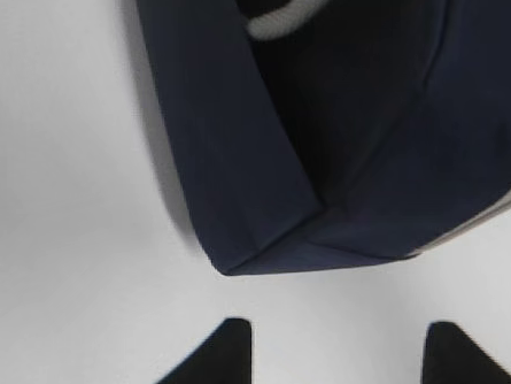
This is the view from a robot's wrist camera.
(1) Which way in the onboard image, up or down, gets the tool pointing at the bag located at x=405, y=102?
Solution: up
(2) Relative to where the hand is now, is the bag located at x=405, y=102 left or right?
Solution: right
(3) What is the depth gap between the gripper fingertips and the bag located at x=405, y=102, along the approach direction only?
Solution: approximately 0.09 metres
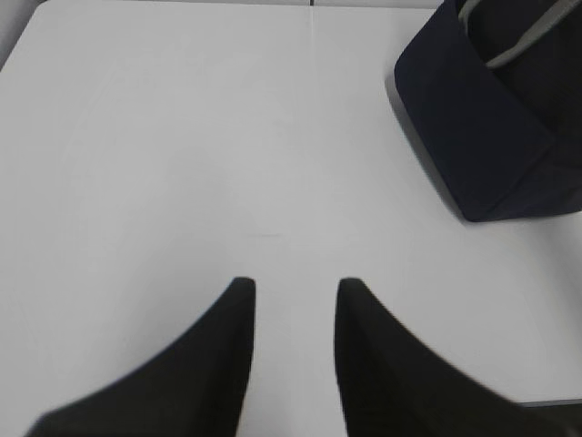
(4) Which way in the onboard image, up or down, gets the tool pointing at the bag located at x=487, y=76?
Solution: up
(5) Relative to where the hand is now, is the grey strap handle located at x=534, y=34 left or right?
Solution: right
(6) What is the depth gap between the gripper fingertips and the bag located at x=487, y=76, along the approach direction only?
Solution: approximately 0.32 metres
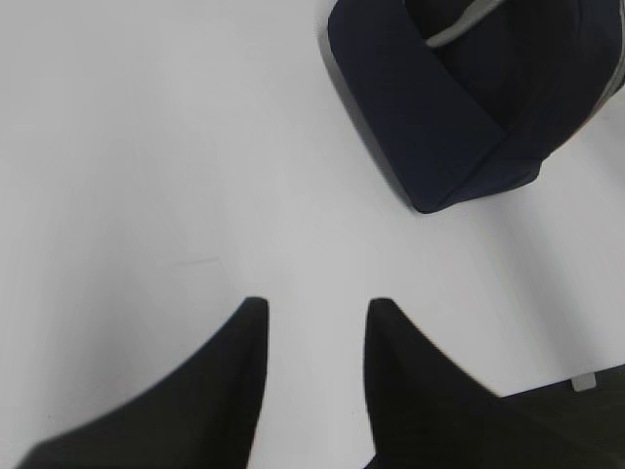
(7) Which way in the onboard image, up or down, gets the tool pointing at the grey strap handle located at x=456, y=31?
Solution: up
(8) Relative to where the hand is now, is the navy cloth located at x=467, y=114 left or right?
Solution: right
(9) What is the depth gap between the gripper fingertips and the navy cloth located at x=467, y=114, along the approach direction only?
Solution: approximately 0.26 metres
